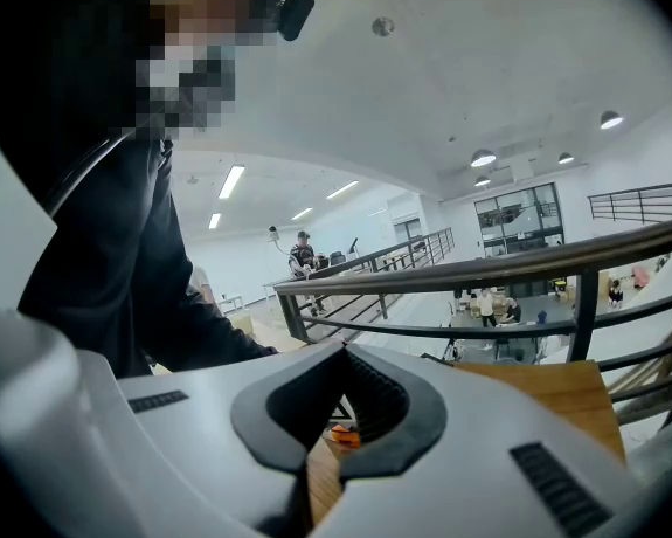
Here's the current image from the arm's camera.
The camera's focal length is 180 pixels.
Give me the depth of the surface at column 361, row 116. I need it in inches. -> 83.1 inches
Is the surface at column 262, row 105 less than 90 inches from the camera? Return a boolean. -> true
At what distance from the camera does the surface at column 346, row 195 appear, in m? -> 5.766 metres
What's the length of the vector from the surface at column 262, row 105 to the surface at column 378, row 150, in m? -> 1.908 metres
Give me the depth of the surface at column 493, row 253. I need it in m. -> 5.665 metres
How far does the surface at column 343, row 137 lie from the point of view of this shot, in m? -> 1.914 metres
